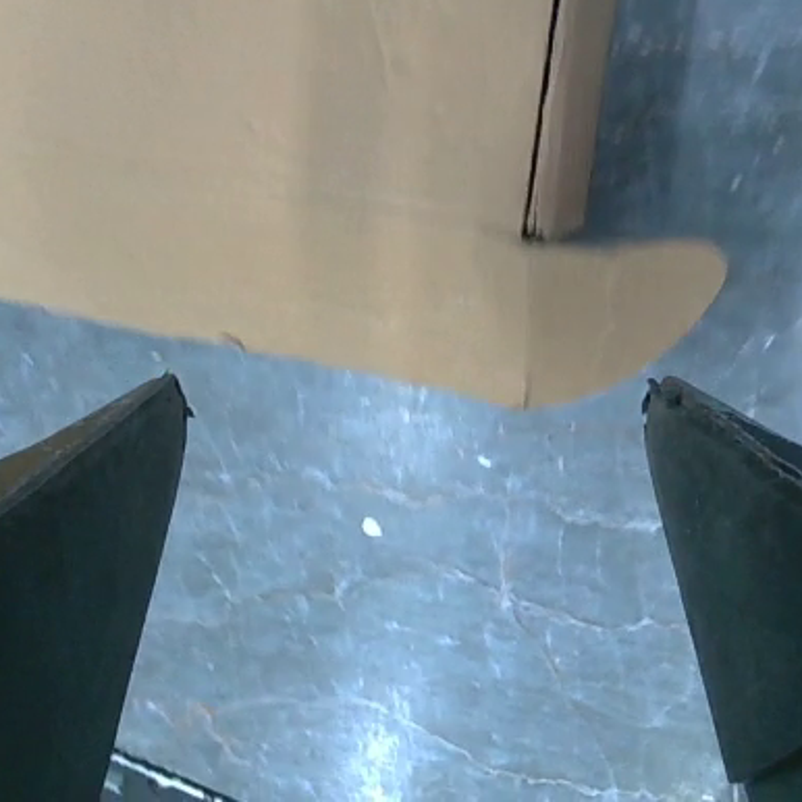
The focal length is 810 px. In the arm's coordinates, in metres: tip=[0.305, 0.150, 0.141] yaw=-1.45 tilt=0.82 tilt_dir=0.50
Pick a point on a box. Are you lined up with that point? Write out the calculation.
Box: at (225, 73)
Where the gripper would land if lowered vertically: (510, 334)
Offset right in the image ≈ -0.083 m
Offset up in the image ≈ 0.071 m
Image right, in the arm's axes = (cos(yaw), sin(yaw)) = (cos(-1.45), sin(-1.45)) = (0.121, -0.993)
Image up, in the arm's axes = (-sin(yaw), cos(yaw)) = (0.993, 0.121)
Move = offset right · image right + offset up · image up = -0.083 · (0.121, -0.993) + 0.071 · (0.993, 0.121) = (0.060, 0.091) m
Target = tip + move = (0.305, 0.150) + (0.060, 0.091) = (0.365, 0.241) m
Distance to move = √(0.060² + 0.091²) = 0.109 m
Lined up (within 0.02 m)? 0.109 ≥ 0.02, so no
